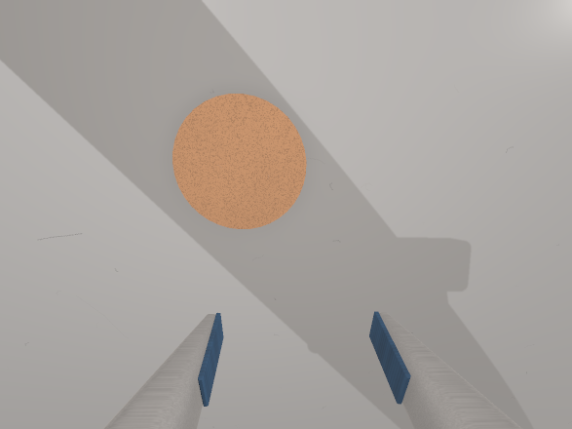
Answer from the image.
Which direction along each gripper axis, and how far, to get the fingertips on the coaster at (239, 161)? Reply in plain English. Move the gripper 36 millimetres left, 57 millimetres up and 104 millimetres forward.
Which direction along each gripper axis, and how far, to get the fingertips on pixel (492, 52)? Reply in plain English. Move the gripper 136 millimetres right, 126 millimetres up and 117 millimetres forward.
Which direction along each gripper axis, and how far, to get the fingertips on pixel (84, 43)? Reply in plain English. Move the gripper 128 millimetres left, 128 millimetres up and 106 millimetres forward.
